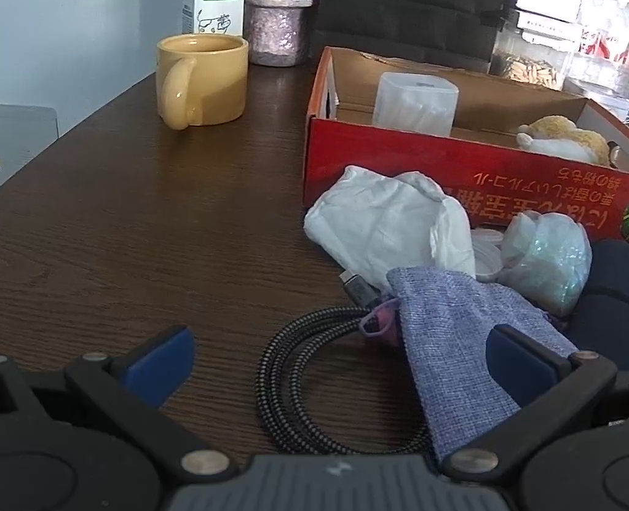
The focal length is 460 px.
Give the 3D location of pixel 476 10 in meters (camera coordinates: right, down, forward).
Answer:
(0.221, -0.334, 0.538)

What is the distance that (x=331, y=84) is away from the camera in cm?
44.5

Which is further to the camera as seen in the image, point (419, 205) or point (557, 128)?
point (557, 128)

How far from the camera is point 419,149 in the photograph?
0.958 ft

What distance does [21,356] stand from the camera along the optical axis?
0.202 m

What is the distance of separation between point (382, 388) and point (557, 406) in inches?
5.72

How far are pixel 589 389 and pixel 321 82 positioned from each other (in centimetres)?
32.9

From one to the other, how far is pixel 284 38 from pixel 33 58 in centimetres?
58.6

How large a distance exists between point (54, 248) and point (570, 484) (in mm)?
305

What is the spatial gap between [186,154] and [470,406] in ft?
1.045

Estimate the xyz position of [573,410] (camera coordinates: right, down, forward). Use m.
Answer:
(0.047, 0.029, 0.071)

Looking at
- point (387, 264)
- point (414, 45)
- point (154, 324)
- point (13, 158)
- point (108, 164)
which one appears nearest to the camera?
point (154, 324)

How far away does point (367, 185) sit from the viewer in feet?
0.966

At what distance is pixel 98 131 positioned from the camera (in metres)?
0.415

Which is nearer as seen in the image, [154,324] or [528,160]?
[154,324]

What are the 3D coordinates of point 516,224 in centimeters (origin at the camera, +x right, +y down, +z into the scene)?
(12.0, -1.7, 25.4)

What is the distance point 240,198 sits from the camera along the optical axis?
338 millimetres

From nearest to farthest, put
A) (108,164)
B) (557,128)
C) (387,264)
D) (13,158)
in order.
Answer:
(387,264) → (108,164) → (557,128) → (13,158)

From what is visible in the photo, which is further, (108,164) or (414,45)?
(414,45)

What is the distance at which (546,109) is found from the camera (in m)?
0.481

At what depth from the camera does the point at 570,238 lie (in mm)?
240

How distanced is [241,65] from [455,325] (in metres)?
0.344

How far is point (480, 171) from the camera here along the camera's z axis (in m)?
0.298
